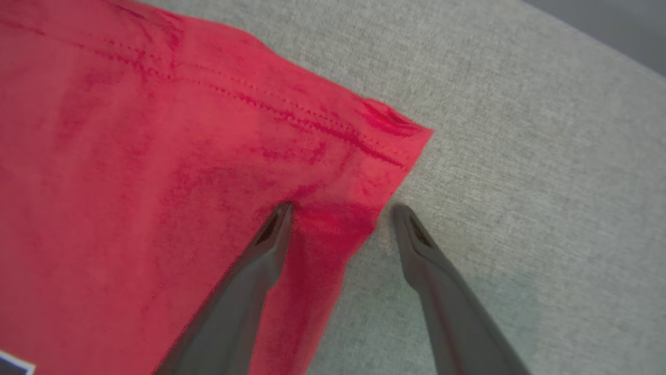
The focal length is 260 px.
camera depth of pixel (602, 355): 9.9 centimeters
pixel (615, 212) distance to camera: 9.6 centimeters
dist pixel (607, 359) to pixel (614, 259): 4.4 centimeters
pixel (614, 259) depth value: 9.6 centimeters
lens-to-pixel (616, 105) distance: 9.6 centimeters
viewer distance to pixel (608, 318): 9.7 centimeters
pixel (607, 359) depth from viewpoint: 9.9 centimeters
